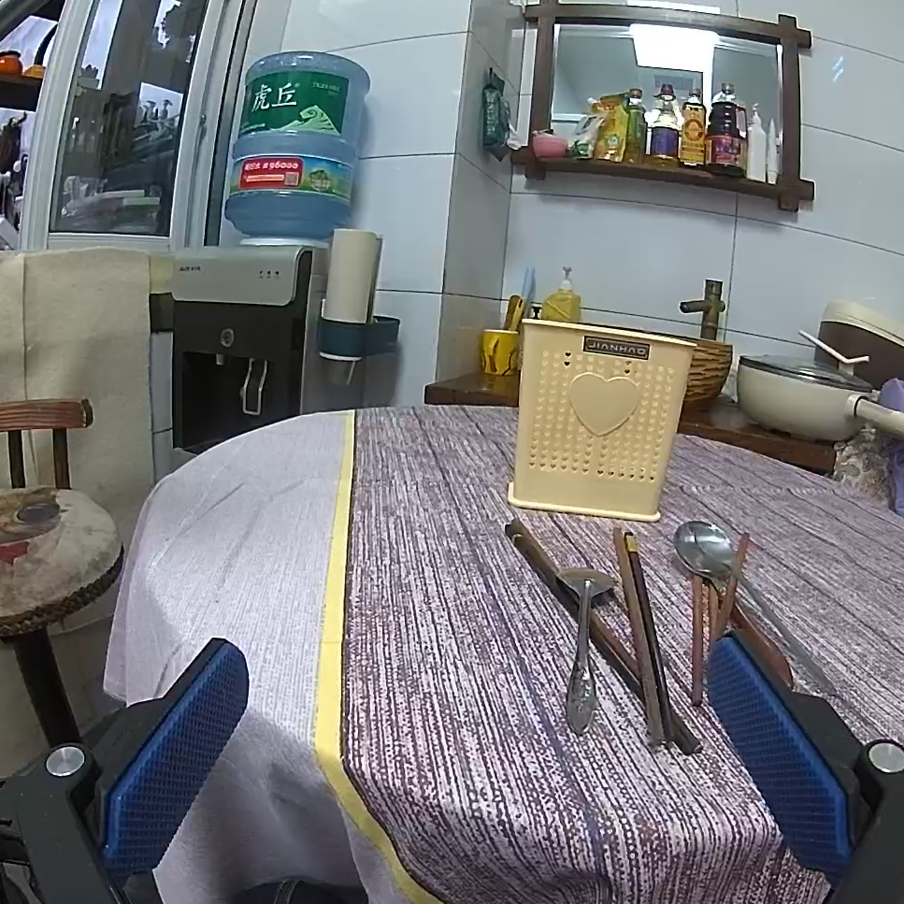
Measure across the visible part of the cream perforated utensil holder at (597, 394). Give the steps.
True size ~ 13.1 cm
Opposite edges: (519, 411), (676, 429)
Size in the image = sqrt((676 - 519)**2 + (429 - 411)**2) = 158 px
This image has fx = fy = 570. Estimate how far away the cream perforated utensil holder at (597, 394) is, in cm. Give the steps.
Distance from the camera = focal length * true size / size in the image = 570 * 13.1 / 158 = 47.3 cm
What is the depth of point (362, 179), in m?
1.10
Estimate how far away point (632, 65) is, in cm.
119.6
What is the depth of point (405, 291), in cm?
114.0
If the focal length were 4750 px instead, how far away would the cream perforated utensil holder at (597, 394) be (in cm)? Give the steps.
Distance from the camera = focal length * true size / size in the image = 4750 * 13.1 / 158 = 393.8 cm
